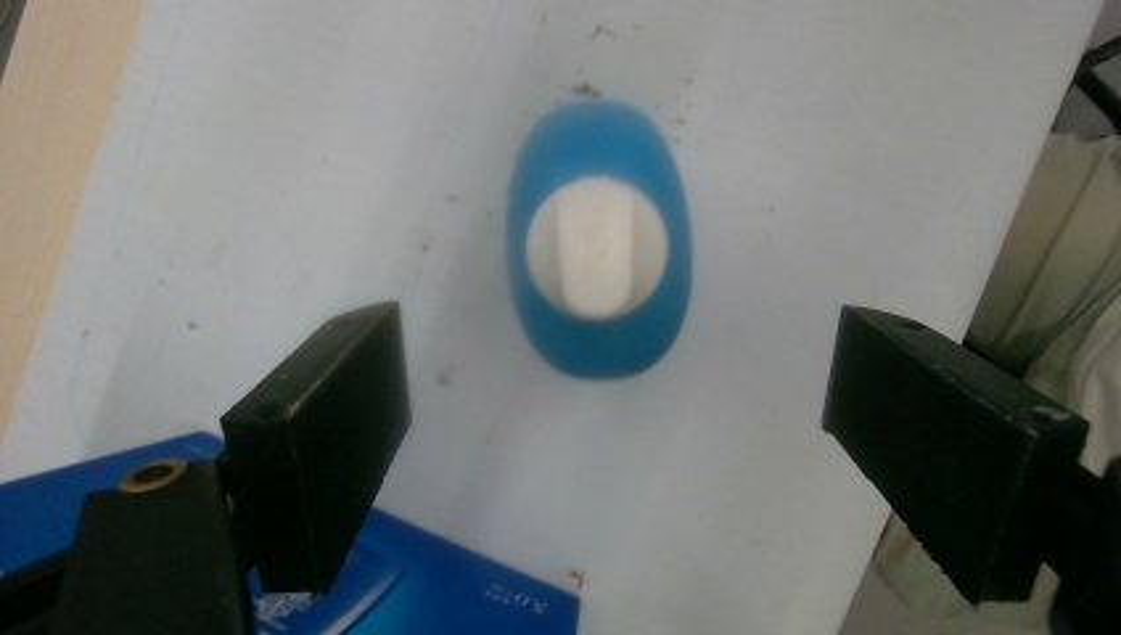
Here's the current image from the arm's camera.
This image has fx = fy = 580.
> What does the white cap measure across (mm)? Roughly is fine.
33
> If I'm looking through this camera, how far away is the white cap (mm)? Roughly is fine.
124
